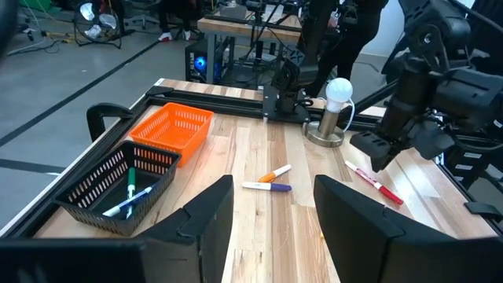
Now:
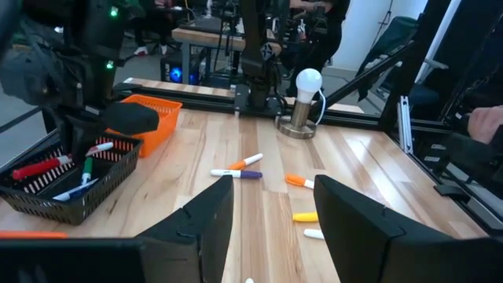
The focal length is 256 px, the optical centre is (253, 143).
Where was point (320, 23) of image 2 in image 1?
[350, 12]
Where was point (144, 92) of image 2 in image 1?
[175, 96]
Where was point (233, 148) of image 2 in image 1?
[262, 158]
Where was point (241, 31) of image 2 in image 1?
[266, 19]
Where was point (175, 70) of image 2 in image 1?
[200, 59]
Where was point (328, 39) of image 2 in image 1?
[359, 30]
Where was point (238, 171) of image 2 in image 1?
[268, 184]
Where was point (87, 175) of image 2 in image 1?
[132, 187]
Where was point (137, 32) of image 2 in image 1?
[162, 17]
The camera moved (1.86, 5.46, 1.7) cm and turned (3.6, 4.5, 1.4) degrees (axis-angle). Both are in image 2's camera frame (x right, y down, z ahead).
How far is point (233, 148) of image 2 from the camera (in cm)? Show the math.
In image 1: (262, 158)
Lens distortion: small
Without the rotation = (262, 158) rotated by (-3.6, -4.5, -1.4) degrees = (242, 174)
Shift in y = 174 - 148 = 26 px
Pixels from centre = 174 - 143 = 31 px
Depth = (focal length * move down - pixels from centre * move ahead) / shift = (256 * 5.46 - 31 * 1.7) / 26 = (1397.76 - 52.7) / 26 = 1345.06 / 26 = 51.7 cm
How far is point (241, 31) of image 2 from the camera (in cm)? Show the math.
In image 1: (266, 19)
Lens distortion: small
Without the rotation = (266, 19) rotated by (-3.6, -4.5, -1.4) degrees = (243, 38)
Shift in y = 38 - 31 = 7 px, too small to triangulate
Depth by eye ≈ 179.3 cm
